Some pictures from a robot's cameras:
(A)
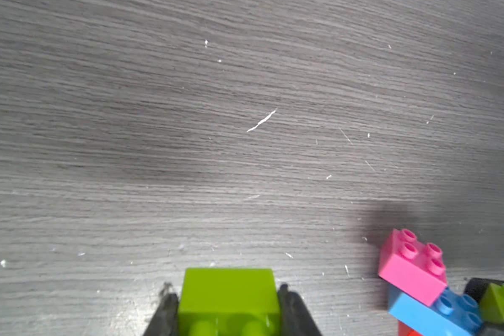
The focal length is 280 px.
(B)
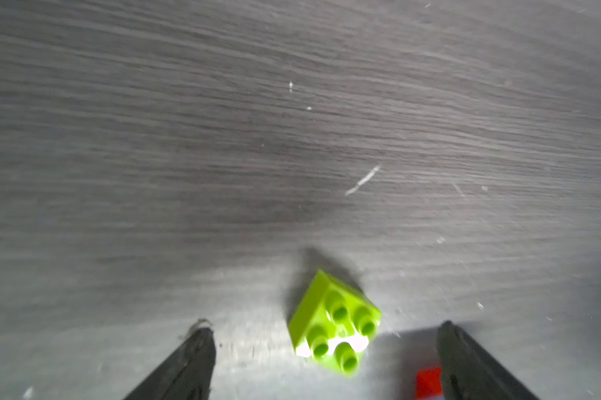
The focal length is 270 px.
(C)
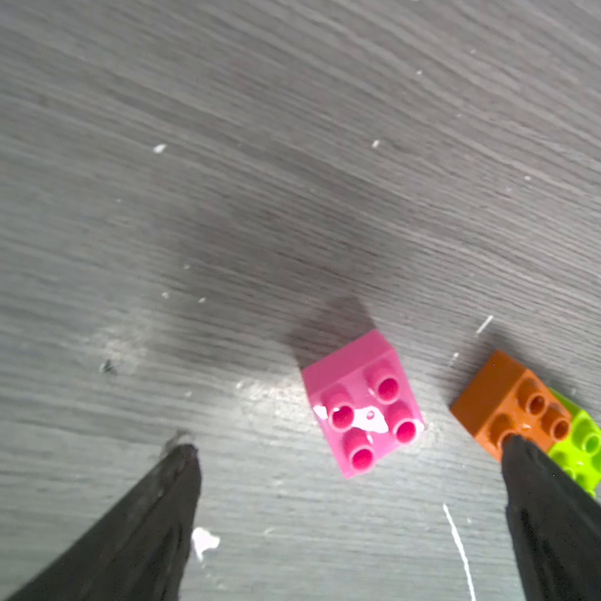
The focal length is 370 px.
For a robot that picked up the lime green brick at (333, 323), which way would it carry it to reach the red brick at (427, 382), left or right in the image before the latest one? right
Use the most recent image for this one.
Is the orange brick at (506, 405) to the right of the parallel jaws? Yep.
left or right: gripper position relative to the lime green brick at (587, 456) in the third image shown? left
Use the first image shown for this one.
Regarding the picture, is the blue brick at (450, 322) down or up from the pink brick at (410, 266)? down
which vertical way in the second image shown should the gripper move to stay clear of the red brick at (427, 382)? up
